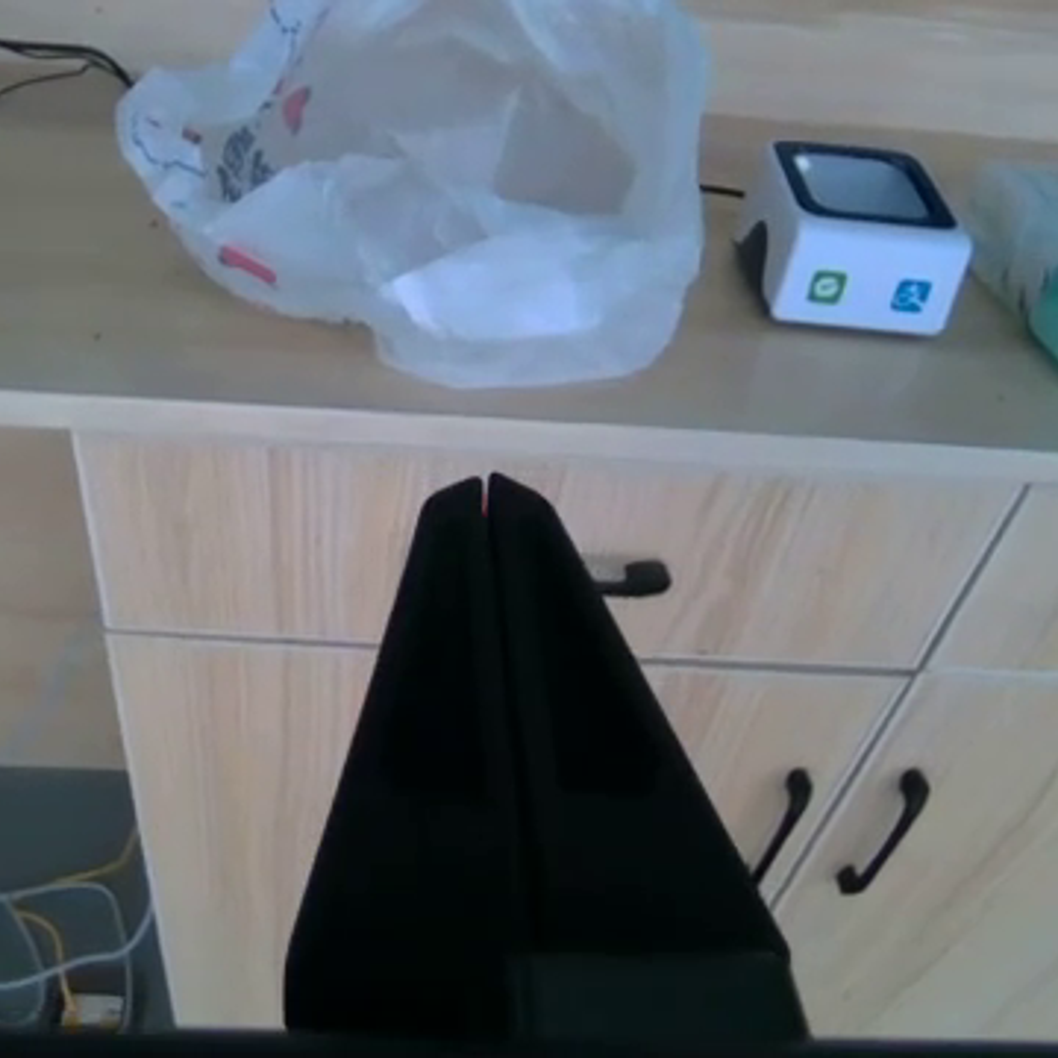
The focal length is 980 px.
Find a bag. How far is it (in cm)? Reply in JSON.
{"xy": [421, 174], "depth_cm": 36.5}
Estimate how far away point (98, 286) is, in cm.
49.2
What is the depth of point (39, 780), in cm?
130.9
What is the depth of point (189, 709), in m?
0.55
